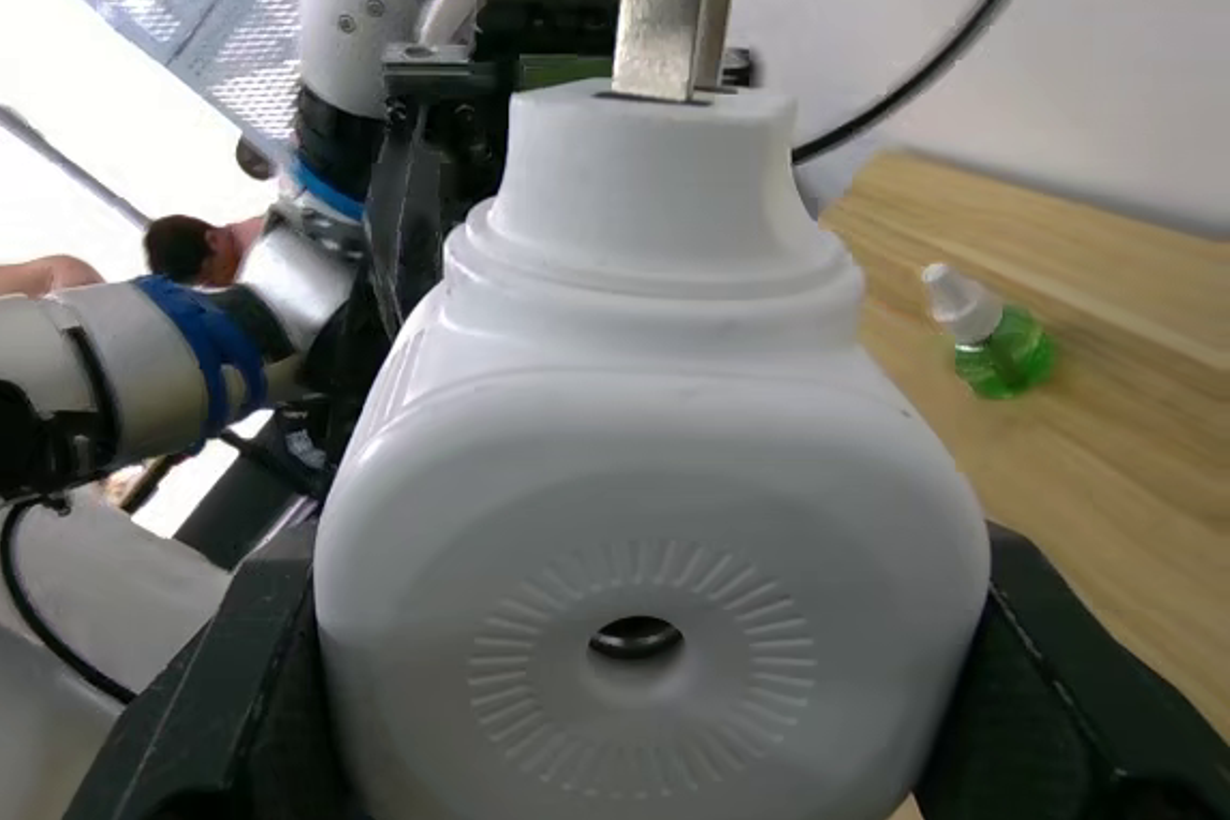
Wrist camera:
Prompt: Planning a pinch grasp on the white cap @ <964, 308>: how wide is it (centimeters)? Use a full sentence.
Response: A gripper closing on the white cap @ <964, 308> needs an opening of about 2.6 centimeters.

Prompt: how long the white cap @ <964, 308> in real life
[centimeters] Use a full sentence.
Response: The object referred to as the white cap @ <964, 308> is roughly 4.6 centimeters long.

